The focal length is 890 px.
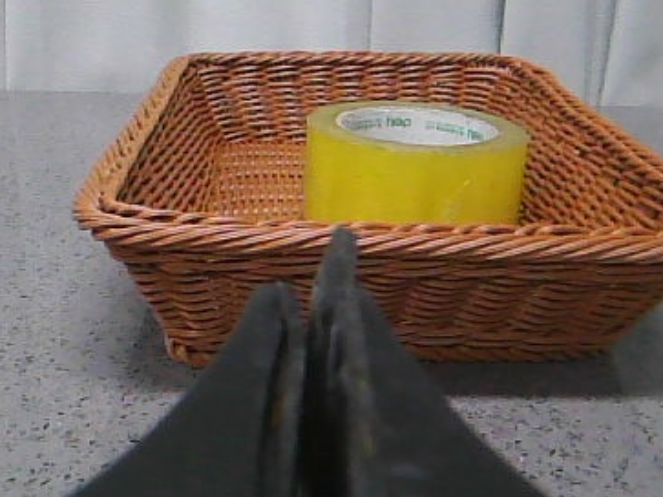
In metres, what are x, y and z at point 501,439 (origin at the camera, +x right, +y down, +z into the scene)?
(0.057, 0.064, 0.313)

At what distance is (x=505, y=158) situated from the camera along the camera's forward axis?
0.41m

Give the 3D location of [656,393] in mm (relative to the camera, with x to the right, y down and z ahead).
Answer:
(121, 53, 346)

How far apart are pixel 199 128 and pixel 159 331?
8.23 inches

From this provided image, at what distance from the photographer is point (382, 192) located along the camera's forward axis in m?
0.41

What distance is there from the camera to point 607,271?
31.2 centimetres

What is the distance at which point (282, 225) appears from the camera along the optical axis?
0.30 metres

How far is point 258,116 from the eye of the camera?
0.61 m

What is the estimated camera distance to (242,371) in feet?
0.31

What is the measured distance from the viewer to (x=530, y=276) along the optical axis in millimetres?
314

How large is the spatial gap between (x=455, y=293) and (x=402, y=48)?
0.49 m

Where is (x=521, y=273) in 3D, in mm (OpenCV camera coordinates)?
(65, 8, 312)

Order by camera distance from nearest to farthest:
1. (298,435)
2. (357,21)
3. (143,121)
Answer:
(298,435)
(143,121)
(357,21)

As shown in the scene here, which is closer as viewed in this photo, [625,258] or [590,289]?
[625,258]

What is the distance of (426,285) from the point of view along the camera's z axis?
31.7 cm

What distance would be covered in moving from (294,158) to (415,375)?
0.49 m

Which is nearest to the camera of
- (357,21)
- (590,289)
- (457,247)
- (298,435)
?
(298,435)

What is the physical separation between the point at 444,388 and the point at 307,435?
0.24m

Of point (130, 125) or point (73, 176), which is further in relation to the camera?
point (73, 176)

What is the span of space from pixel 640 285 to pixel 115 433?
0.19m

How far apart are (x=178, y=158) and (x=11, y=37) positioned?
37.9 cm

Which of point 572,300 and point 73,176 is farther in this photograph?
point 73,176

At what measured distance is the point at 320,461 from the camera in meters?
0.10
